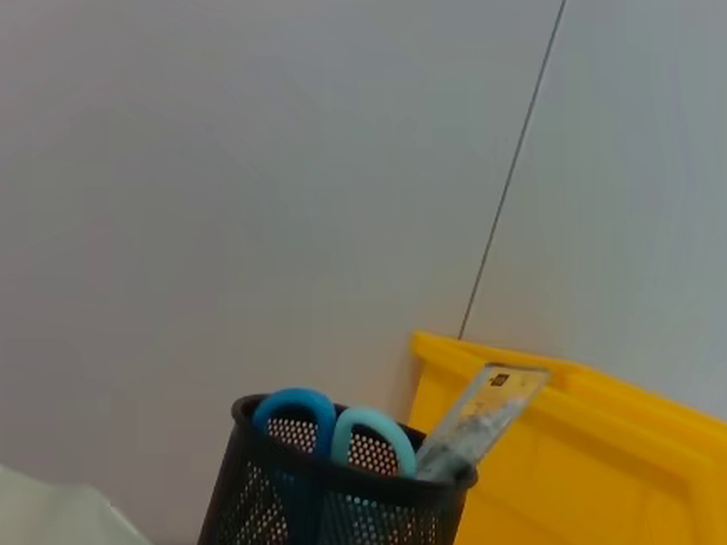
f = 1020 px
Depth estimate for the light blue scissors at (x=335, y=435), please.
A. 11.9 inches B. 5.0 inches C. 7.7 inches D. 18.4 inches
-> A. 11.9 inches
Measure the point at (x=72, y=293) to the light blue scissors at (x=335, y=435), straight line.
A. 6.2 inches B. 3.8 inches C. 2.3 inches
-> A. 6.2 inches
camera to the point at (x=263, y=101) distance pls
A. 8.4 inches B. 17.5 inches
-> B. 17.5 inches
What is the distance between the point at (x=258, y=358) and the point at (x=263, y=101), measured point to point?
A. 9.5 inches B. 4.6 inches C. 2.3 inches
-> B. 4.6 inches
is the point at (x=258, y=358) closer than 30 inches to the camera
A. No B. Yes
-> B. Yes
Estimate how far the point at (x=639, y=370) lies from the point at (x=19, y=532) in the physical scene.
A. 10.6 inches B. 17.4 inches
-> B. 17.4 inches
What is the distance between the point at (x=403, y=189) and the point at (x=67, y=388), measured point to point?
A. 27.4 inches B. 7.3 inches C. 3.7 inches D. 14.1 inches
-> B. 7.3 inches
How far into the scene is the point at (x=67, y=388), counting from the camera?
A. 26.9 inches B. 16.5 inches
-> B. 16.5 inches
